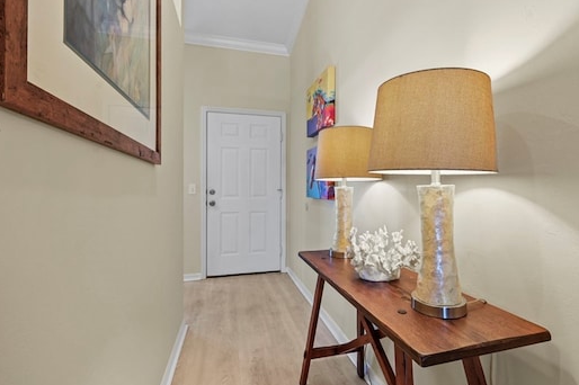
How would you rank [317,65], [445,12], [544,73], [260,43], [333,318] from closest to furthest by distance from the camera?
[544,73]
[445,12]
[333,318]
[317,65]
[260,43]

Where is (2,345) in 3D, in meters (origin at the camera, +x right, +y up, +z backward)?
(-0.45, -0.24, -0.51)

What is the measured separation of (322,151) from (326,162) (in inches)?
2.5

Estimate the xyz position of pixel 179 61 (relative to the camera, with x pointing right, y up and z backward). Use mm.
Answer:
(-733, 885, -2135)

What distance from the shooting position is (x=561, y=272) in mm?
695

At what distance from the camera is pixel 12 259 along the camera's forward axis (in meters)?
0.54

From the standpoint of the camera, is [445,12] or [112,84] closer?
[112,84]

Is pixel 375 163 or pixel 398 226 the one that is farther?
pixel 398 226

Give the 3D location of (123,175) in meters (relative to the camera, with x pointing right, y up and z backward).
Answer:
(-0.54, 0.06, -1.05)

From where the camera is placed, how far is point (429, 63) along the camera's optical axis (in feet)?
3.96

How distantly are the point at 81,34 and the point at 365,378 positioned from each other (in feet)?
6.32

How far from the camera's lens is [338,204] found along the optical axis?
1.56 meters

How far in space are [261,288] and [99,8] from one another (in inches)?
112

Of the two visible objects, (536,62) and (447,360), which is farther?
(536,62)

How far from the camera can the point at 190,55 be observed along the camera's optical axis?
11.9ft

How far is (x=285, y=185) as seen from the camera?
3.81 meters

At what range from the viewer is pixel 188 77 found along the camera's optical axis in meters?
3.61

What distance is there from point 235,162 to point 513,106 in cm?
313

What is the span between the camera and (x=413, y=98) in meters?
0.74

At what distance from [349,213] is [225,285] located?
2253mm

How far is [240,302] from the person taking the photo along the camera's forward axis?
286 centimetres

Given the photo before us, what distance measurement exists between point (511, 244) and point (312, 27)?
2666 millimetres

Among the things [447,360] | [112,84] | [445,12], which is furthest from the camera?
[445,12]
